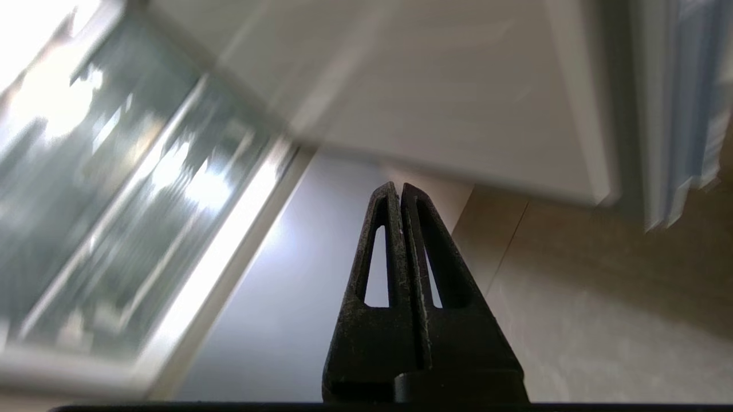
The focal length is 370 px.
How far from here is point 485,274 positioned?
1.222 metres

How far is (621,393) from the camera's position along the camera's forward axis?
0.892m

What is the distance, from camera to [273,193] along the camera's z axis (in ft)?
2.436

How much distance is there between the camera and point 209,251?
2.244 feet

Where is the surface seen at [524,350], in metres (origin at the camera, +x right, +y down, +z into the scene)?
(0.450, 0.412, 1.058)

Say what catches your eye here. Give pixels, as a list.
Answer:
- blurred clear bins [119,194]

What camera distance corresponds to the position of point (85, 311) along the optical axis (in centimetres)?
57.4

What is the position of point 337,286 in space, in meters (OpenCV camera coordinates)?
(-0.069, 0.179, 0.835)

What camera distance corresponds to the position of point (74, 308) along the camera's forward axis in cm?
56.7

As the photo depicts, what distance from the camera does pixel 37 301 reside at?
537 mm

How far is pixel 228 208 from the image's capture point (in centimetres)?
69.9
